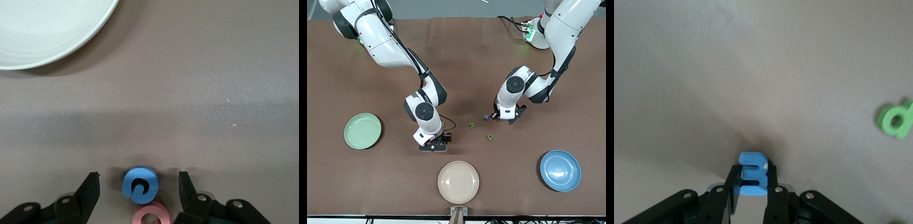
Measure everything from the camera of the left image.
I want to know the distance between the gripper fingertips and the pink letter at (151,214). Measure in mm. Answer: About 35 millimetres.
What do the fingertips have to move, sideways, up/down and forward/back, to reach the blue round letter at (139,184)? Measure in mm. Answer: Right: 1 millimetre, down: 3 millimetres and back: 5 millimetres.
